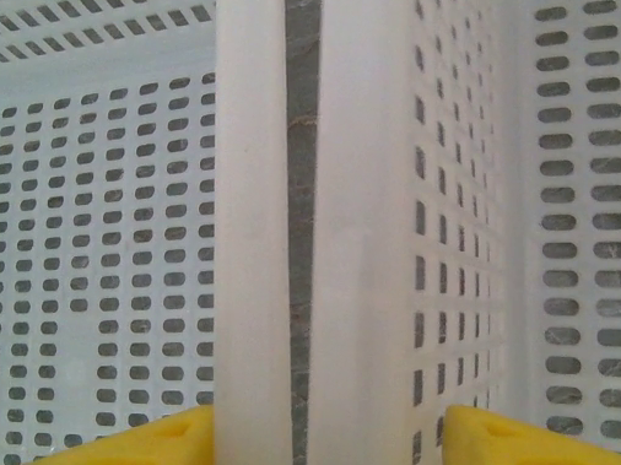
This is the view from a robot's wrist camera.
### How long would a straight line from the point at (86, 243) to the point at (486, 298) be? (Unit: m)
0.169

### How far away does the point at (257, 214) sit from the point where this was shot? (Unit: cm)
8.0

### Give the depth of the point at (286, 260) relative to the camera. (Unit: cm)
8.0

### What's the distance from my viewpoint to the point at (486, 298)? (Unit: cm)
13.4

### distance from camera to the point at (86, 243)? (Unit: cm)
21.5

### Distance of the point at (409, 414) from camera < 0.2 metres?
yes

